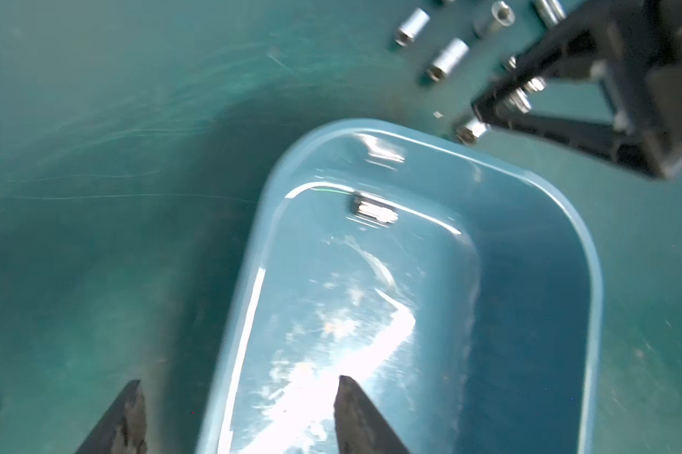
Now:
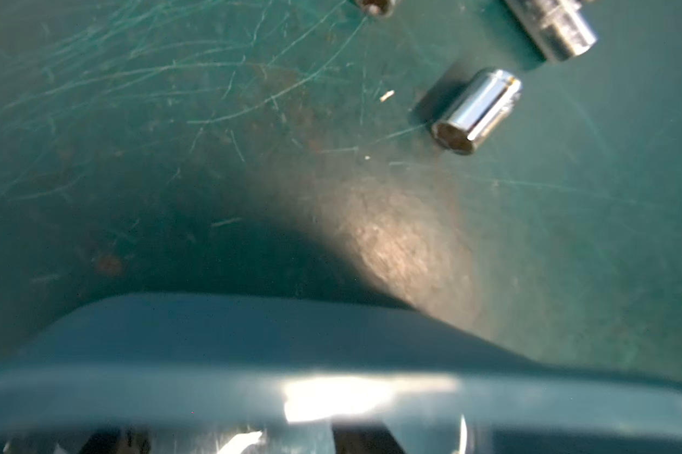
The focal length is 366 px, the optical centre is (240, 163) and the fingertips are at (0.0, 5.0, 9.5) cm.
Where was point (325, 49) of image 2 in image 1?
[412, 91]
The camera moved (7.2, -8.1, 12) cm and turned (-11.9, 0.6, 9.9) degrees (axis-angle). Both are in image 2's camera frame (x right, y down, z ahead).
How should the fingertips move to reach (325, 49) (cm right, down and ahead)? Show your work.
Same point in image 1: (412, 91)
Lens distortion: small
With the camera's turn undone = (412, 91) rotated by (11.9, -0.6, -9.9) degrees = (397, -23)
Shift in x = 397 - 325 = 72 px
Pixels from centre = 397 - 240 = 157 px
Depth = (focal length * move right - pixels from centre * move ahead) / shift = (366 * 7.2 - 157 * 12) / 72 = (2635.2 - 1884) / 72 = 751.2 / 72 = 10.4 cm
Right of the camera ~ 2.4 cm
Down from the camera ~ -3.0 cm
Offset = (right, down, depth) - fingertips = (2.4, -3.0, 10.4) - (0.0, 5.0, 9.5) = (2.4, -8.0, 0.9) cm
Would closing now pinch that exact spot? no
